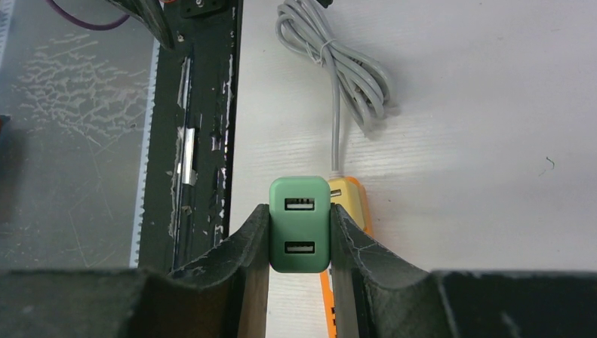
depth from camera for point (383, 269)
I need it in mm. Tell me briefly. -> The depth is 76 millimetres.
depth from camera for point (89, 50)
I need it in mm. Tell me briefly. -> The depth is 503 millimetres.
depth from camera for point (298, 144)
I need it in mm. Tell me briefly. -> The depth is 352 millimetres.
